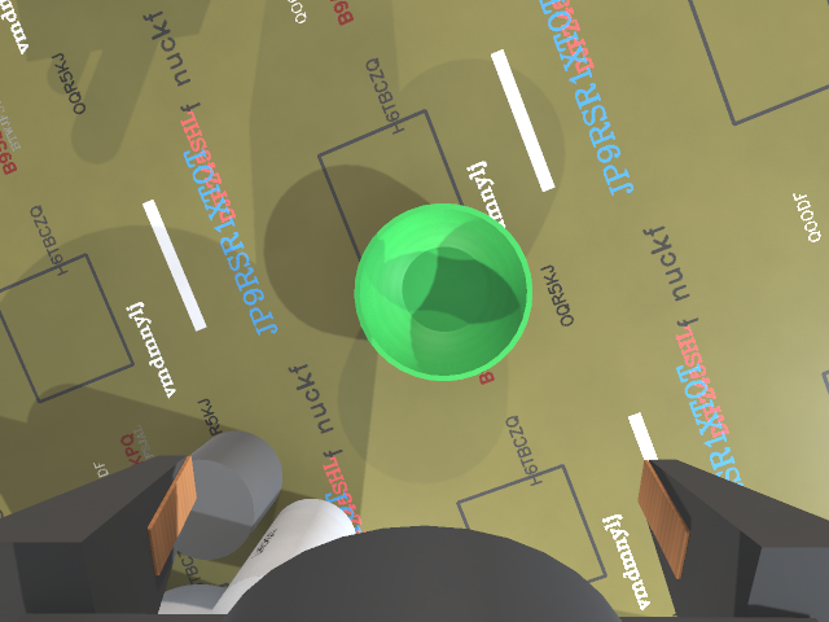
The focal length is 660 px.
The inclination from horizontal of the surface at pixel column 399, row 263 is 42°.
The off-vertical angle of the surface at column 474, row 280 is 90°.
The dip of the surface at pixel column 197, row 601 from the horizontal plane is 77°.
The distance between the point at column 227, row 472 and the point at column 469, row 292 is 16.9 centimetres.
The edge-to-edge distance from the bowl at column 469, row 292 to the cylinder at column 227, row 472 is 9.8 centimetres.
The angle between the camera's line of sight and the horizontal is 83°.
